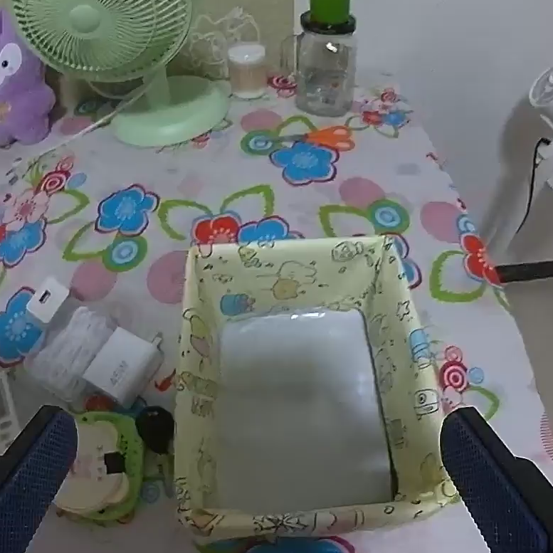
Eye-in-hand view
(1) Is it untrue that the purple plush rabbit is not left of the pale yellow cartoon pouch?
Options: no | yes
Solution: yes
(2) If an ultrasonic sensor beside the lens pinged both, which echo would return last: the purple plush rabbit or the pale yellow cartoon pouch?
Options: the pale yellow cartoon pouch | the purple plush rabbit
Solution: the purple plush rabbit
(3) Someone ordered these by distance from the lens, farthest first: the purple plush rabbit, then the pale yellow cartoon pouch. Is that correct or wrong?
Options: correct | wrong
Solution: correct
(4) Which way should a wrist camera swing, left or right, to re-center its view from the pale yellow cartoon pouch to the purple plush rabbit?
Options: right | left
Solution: left
